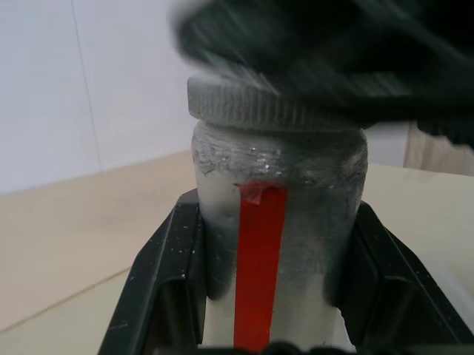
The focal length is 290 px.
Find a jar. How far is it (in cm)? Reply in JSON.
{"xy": [280, 166], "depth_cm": 5.7}
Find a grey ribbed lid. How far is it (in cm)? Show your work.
Location: (221, 101)
Endpoints: (188, 91), (321, 130)
Size in the image = √((321 − 188)² + (130 − 91)²) = 139 px
Actual size ≈ 2.9 cm
Depth = focal length × actual size / size in the image = 290 × 2.9 / 139 = 6.1 cm
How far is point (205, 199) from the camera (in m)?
0.07
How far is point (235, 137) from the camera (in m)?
0.06
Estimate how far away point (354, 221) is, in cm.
7.1
